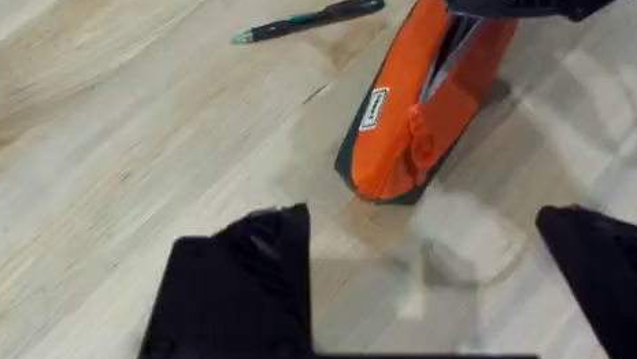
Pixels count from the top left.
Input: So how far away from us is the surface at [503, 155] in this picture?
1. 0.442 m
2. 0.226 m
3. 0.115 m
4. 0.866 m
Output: 1
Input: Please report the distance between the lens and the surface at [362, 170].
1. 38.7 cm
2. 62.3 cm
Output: 1
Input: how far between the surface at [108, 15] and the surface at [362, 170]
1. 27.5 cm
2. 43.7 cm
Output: 1
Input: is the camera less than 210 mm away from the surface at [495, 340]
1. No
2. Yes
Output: 1
